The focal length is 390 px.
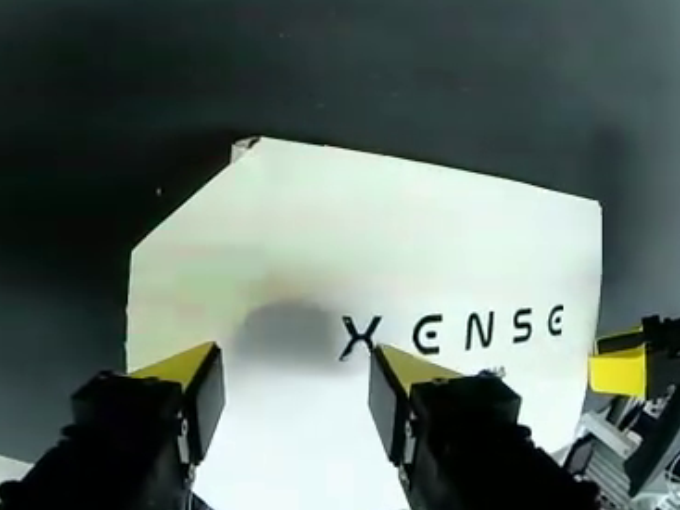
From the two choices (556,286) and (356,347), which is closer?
(356,347)

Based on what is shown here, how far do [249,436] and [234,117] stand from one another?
0.130 meters

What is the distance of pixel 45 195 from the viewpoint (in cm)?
13.2

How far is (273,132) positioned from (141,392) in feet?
0.395

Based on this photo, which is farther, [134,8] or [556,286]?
[556,286]

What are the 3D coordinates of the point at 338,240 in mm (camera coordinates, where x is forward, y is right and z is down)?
(144, -1, -5)

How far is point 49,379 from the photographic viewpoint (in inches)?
6.10

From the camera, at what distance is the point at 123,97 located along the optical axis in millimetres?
133

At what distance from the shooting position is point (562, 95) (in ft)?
0.677

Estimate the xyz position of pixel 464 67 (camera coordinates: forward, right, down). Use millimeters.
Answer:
(178, 66, -94)

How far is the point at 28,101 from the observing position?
117 millimetres

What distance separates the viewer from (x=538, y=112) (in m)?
0.202

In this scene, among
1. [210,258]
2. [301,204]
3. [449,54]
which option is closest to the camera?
[210,258]

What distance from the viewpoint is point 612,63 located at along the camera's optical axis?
0.717 ft

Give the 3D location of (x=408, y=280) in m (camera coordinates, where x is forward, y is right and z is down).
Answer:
(0.156, 0.028, 0.011)

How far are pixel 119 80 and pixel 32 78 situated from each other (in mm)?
43

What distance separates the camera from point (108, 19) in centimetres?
11.9

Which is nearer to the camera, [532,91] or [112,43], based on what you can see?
[112,43]

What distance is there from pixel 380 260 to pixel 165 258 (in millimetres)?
79

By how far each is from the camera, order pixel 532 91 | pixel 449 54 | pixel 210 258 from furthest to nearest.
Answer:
pixel 532 91 → pixel 449 54 → pixel 210 258

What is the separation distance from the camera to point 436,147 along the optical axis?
18.5 centimetres

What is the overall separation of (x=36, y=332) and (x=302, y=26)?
0.193 metres

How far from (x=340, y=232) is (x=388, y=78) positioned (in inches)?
3.14
